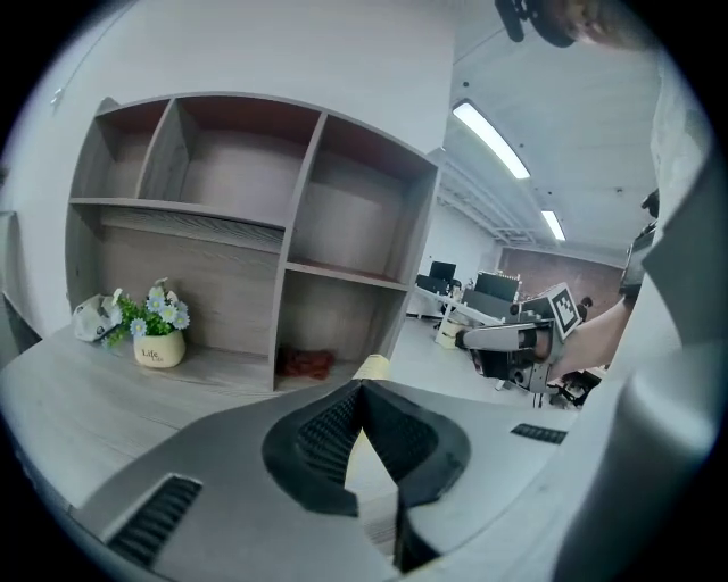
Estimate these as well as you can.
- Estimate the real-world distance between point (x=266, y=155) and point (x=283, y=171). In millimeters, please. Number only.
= 61
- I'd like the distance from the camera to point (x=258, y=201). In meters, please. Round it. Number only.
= 0.34
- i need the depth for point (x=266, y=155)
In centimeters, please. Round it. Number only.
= 31
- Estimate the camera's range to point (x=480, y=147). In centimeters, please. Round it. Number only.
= 167
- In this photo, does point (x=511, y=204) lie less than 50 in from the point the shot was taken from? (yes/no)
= No.
